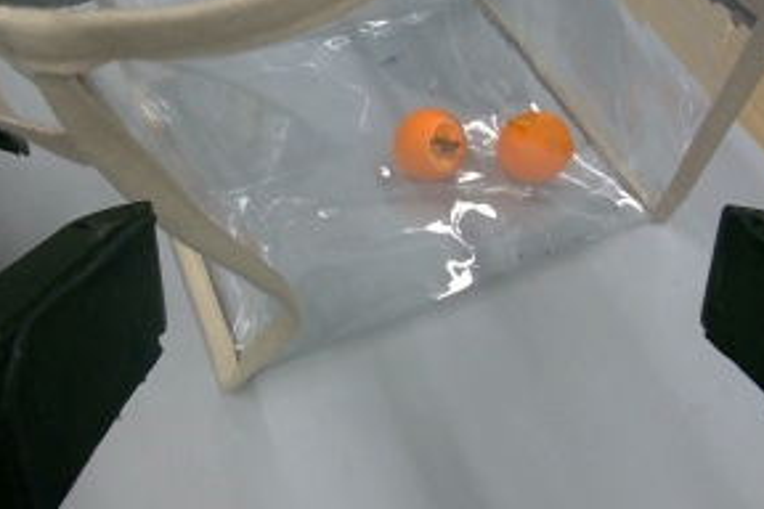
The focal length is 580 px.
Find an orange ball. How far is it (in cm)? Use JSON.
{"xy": [534, 141], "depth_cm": 30.2}
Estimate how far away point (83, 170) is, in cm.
31.8
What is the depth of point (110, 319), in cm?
7.3
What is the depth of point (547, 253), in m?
0.301
